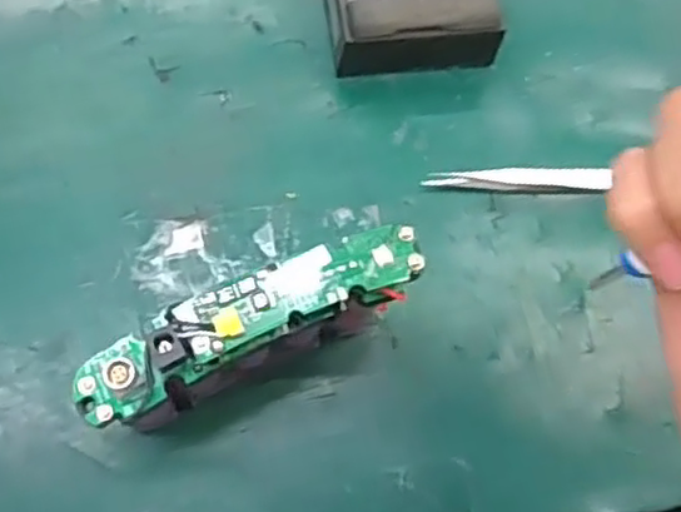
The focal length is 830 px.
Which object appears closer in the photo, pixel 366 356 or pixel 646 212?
pixel 646 212

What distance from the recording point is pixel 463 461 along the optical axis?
34.8 cm

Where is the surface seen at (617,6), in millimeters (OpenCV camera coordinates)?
(139, -125, 418)

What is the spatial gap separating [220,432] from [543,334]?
14.3 centimetres

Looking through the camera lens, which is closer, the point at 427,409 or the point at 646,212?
the point at 646,212

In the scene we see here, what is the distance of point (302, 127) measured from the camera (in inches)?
15.04

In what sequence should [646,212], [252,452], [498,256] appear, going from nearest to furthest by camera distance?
[646,212]
[252,452]
[498,256]

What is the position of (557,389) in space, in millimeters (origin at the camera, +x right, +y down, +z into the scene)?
(91, 55, 362)

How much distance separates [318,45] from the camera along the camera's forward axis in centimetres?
39.3

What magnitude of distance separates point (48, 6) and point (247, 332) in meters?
0.216

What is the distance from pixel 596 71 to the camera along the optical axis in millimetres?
404

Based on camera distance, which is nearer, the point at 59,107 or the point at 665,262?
the point at 665,262

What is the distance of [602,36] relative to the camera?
412 mm

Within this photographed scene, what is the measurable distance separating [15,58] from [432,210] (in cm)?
20.3

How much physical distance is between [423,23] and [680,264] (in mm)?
190

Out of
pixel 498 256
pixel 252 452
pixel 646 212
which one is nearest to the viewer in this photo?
pixel 646 212

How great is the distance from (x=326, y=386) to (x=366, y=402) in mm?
18

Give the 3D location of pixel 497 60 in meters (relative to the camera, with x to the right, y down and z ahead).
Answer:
(0.077, -0.096, 0.406)

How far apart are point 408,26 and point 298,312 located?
15.9 cm

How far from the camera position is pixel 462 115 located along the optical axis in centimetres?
39.2

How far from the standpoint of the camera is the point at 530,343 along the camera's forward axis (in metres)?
0.367

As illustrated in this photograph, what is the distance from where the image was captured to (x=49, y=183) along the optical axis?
14.03 inches

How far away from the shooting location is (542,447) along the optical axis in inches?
13.96
